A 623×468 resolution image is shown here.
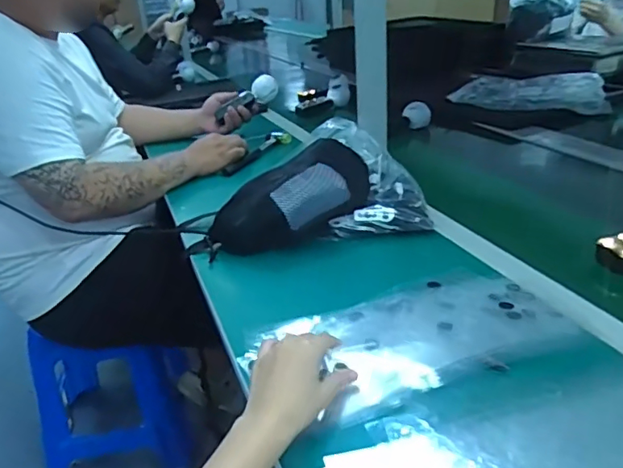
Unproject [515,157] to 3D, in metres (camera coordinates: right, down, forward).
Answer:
(0.422, -0.158, 1.138)

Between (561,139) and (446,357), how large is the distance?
798mm

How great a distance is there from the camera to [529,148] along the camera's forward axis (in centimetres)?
114.7

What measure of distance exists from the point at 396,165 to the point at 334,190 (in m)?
0.19

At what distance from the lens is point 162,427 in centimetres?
131.4

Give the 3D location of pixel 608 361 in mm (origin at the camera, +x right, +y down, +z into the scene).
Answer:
(278, 120, 520)

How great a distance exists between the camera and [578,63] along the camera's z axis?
1568mm

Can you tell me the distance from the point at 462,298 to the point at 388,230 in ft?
0.61

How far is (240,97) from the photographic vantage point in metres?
1.26

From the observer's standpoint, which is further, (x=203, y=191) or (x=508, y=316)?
(x=203, y=191)

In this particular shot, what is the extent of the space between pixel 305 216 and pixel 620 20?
1.70 m

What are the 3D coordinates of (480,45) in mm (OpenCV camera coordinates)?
(533, -595, 1725)

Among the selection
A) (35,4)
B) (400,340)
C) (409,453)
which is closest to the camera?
(409,453)

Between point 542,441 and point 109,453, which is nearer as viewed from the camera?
point 542,441

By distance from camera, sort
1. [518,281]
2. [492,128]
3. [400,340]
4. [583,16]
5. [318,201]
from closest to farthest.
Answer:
[400,340] → [518,281] → [318,201] → [492,128] → [583,16]

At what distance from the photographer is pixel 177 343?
127.5cm

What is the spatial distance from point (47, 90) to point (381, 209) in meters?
0.61

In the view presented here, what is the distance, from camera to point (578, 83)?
1.31 m

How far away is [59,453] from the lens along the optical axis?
1.26 metres

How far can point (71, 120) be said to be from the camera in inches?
36.37

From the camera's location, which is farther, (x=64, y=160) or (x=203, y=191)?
(x=203, y=191)

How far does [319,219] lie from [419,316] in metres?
0.24

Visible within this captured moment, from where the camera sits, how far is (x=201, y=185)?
1.03 meters
